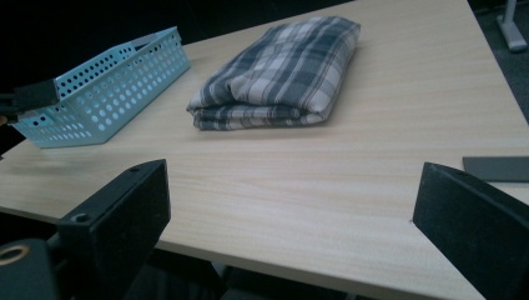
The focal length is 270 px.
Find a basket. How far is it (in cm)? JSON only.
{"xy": [111, 86], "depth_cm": 42.4}
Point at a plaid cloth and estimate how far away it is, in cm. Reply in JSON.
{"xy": [275, 89], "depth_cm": 26.8}
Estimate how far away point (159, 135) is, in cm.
37.2
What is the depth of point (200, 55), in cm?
66.0
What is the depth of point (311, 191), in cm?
20.1
